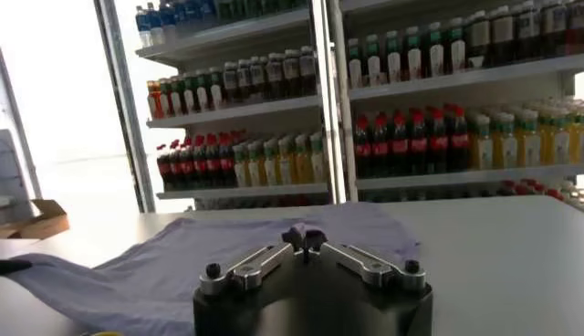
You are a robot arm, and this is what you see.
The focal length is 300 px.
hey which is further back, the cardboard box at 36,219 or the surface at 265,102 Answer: I think the cardboard box at 36,219.
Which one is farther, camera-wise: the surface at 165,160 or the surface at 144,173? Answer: The surface at 144,173, it's more distant.
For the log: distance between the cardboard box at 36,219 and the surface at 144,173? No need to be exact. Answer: About 1.2 meters apart.
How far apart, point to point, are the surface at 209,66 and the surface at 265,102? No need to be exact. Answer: Close to 0.6 meters.
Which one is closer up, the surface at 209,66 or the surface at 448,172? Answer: Should be the surface at 448,172.
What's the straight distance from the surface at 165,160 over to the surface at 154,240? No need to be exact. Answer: Around 0.9 meters.
